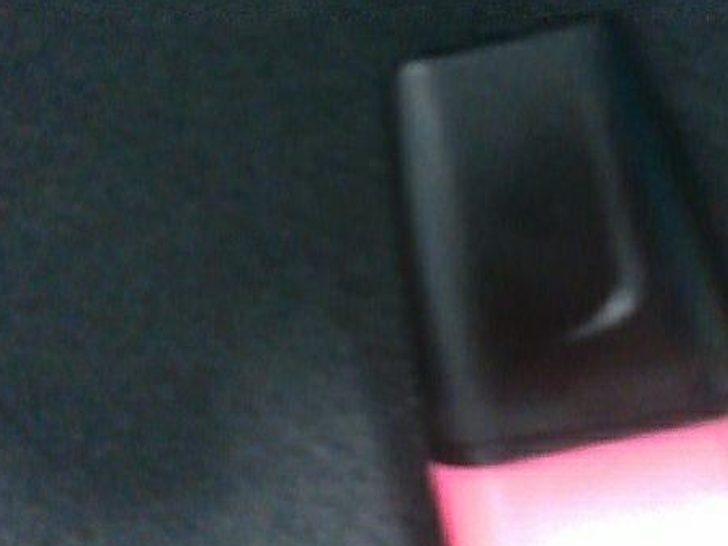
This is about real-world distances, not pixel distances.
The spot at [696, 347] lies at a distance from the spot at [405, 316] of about 1 inch.
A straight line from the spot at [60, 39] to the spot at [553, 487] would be 2 inches long.
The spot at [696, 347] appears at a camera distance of 3 inches.
